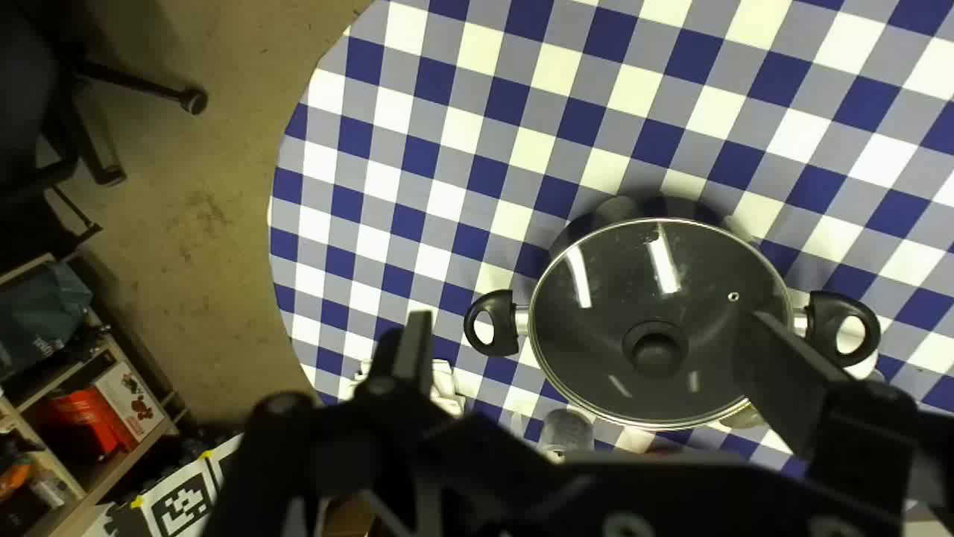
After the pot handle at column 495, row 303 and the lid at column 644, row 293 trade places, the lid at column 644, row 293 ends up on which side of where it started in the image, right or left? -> left
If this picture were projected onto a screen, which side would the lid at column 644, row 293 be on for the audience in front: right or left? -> right
